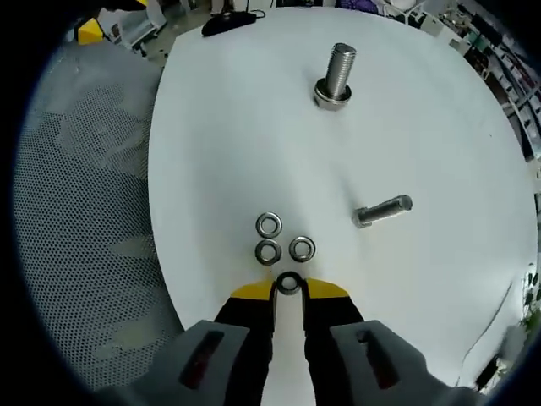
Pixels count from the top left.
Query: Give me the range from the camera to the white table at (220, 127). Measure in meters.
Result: 0.153 m.
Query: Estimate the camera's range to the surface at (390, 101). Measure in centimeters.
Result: 15.8 cm.
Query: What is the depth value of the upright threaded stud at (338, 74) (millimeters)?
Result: 115 mm.
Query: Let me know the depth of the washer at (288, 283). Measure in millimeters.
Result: 122 mm.
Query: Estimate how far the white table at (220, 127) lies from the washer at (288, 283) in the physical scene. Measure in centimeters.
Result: 14.9 cm.
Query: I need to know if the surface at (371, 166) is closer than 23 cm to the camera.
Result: Yes.
